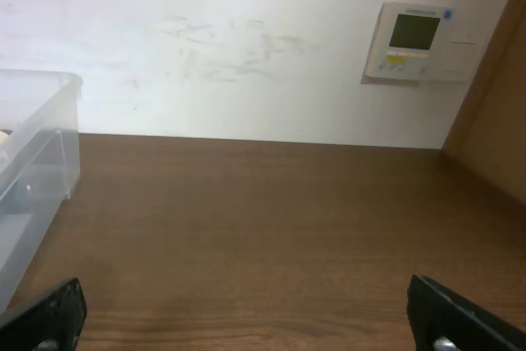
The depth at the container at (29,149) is 27 centimetres.
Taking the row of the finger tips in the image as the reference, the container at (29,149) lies above it.
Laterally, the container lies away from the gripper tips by 18 centimetres to the left.
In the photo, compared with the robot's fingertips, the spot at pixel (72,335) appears lower.
